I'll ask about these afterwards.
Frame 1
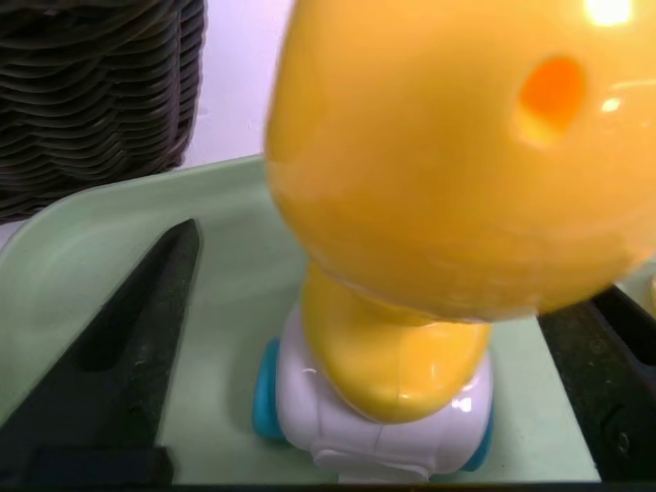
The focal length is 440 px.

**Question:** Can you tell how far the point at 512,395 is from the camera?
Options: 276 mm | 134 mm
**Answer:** 134 mm

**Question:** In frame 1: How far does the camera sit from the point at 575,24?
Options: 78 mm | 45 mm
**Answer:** 45 mm

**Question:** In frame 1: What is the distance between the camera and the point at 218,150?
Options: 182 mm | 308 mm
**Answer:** 182 mm

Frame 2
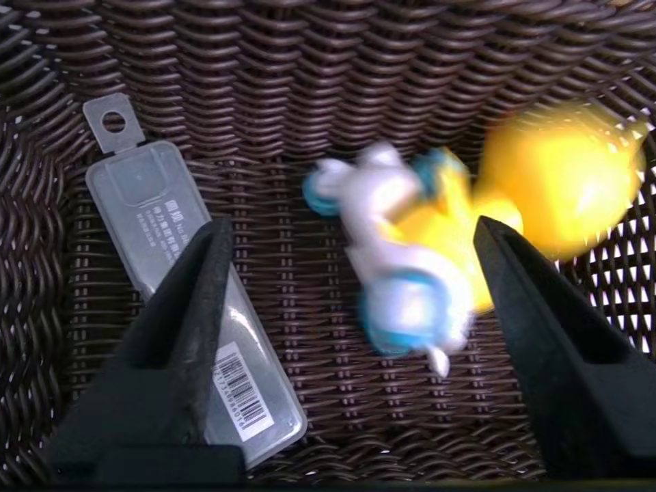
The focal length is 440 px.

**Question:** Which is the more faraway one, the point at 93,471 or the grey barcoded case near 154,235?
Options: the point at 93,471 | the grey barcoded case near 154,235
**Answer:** the grey barcoded case near 154,235

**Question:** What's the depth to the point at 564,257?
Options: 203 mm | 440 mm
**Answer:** 203 mm

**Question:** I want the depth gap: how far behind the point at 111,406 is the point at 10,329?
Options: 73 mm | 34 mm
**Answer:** 73 mm

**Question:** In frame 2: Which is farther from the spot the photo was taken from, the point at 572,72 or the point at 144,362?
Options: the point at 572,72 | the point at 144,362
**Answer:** the point at 572,72

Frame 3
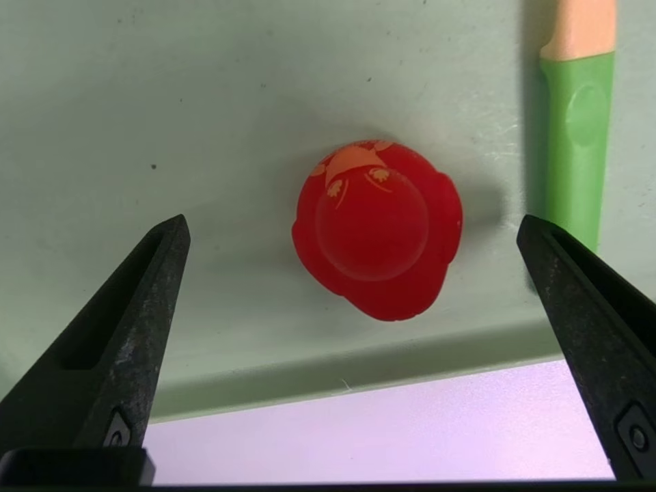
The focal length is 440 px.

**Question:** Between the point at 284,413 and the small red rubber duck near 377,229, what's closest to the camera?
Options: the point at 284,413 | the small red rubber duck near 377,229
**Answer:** the small red rubber duck near 377,229

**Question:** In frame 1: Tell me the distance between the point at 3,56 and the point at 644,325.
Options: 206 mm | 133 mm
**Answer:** 133 mm

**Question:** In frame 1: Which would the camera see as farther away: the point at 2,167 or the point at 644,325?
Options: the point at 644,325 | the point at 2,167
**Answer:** the point at 2,167

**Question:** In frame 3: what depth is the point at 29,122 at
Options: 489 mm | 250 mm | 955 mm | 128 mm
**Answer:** 128 mm

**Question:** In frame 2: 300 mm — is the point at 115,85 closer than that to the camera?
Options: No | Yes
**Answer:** Yes

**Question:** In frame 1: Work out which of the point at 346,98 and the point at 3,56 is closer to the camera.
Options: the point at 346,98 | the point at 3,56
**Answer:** the point at 346,98

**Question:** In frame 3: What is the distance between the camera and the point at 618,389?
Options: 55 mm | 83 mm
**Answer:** 83 mm

